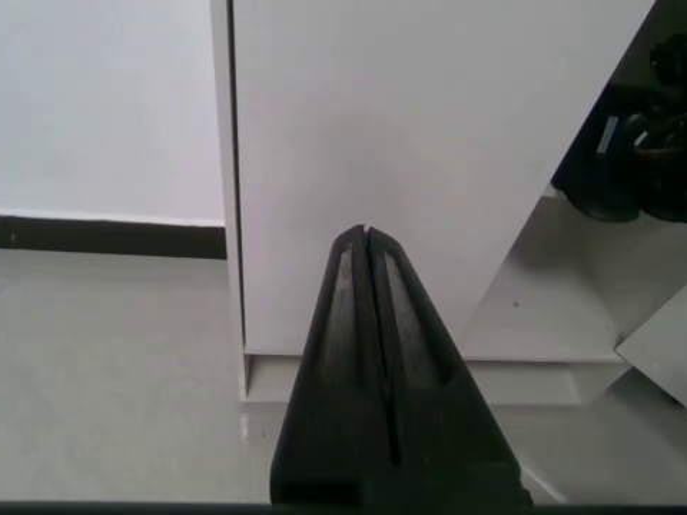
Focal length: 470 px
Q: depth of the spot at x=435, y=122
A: 0.344 m
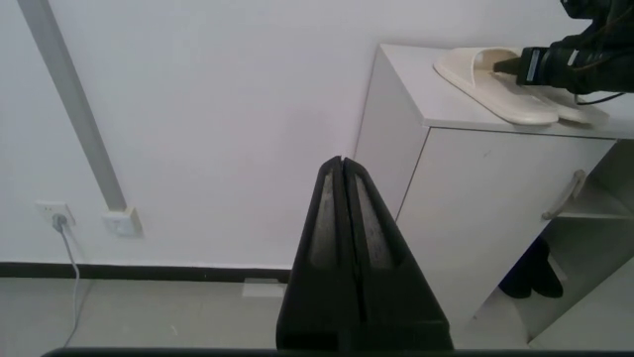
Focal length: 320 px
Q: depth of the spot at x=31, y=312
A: 0.939 m
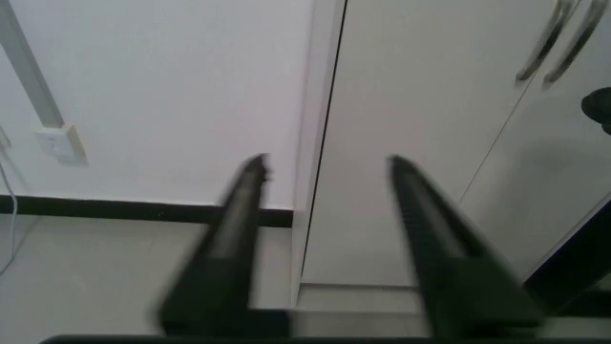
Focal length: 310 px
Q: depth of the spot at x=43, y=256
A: 0.841 m
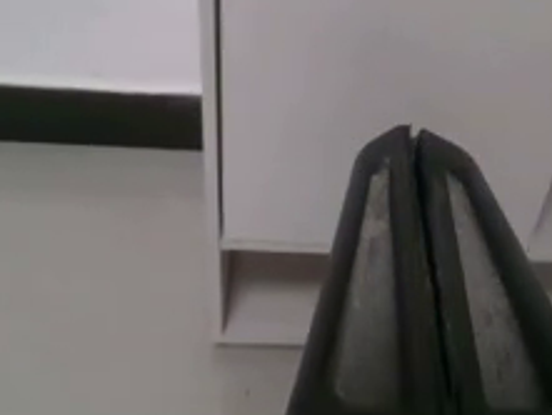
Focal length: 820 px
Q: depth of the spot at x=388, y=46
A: 0.540 m
